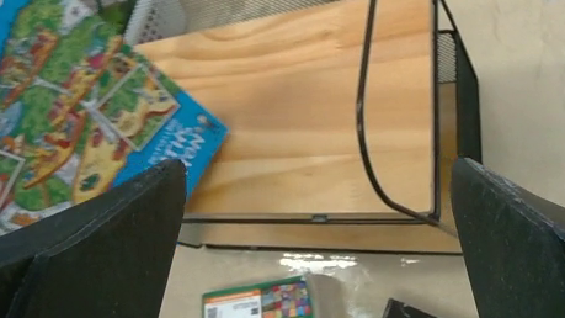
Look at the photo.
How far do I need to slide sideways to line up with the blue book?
My estimate is 142 millimetres to the left.
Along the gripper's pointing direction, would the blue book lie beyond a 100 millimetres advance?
No.
